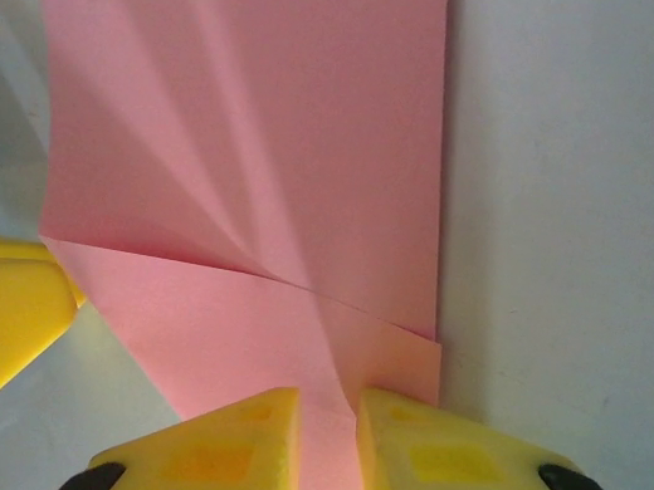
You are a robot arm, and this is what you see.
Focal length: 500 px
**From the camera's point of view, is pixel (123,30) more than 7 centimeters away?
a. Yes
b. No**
a

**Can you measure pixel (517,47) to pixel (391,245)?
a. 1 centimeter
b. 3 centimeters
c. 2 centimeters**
b

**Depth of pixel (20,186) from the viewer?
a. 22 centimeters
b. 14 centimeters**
b

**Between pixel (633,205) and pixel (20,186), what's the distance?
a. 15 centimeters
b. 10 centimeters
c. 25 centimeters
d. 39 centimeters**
a

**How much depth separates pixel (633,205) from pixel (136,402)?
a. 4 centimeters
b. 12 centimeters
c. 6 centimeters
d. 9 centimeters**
d

